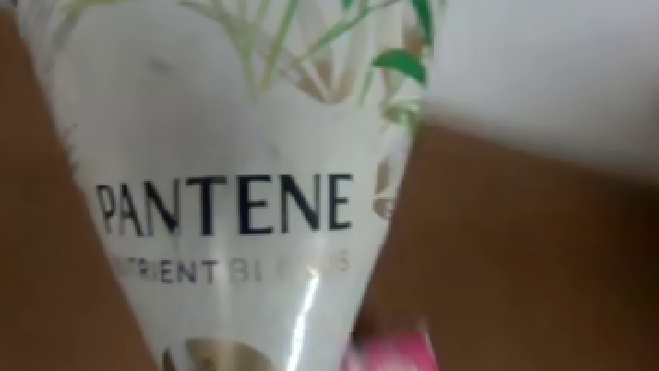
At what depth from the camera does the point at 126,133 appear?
64 millimetres

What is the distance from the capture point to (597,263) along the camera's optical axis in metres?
0.883

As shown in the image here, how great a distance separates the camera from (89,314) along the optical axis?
1.455ft

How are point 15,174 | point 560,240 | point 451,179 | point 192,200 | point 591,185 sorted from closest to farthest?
point 192,200
point 15,174
point 451,179
point 560,240
point 591,185

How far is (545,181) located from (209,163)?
0.893 meters

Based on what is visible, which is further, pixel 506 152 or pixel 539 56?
pixel 506 152

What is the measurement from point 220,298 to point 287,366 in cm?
1.1

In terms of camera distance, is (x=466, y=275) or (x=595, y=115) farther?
(x=595, y=115)

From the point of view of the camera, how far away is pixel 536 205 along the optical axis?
85.9cm

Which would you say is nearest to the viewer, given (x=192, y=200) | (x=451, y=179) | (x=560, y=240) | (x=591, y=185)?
(x=192, y=200)

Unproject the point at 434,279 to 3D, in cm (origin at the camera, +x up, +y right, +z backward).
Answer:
(-10.5, 11.4, -68.0)

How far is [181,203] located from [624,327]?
907 millimetres

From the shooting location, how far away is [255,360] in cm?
6.5

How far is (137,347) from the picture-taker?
0.455m

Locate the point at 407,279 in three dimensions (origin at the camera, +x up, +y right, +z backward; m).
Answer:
(-0.101, 0.081, -0.656)

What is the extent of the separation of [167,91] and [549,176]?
0.911 m

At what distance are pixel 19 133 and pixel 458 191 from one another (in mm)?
517

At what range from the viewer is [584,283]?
33.19 inches

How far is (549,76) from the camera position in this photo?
29.79 inches

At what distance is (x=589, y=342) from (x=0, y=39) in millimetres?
756

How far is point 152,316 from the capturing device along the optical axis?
0.066m

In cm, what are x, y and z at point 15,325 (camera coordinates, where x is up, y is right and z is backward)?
(-10.2, -22.8, -40.9)

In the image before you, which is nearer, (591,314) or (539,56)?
(539,56)
